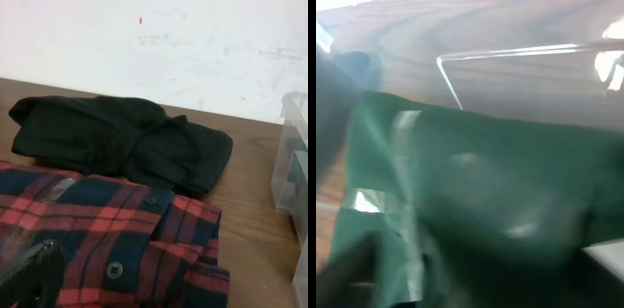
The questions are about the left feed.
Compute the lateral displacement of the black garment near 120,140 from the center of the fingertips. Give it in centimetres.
left: 8.7 centimetres
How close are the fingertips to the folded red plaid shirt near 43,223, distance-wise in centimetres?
17.3 centimetres
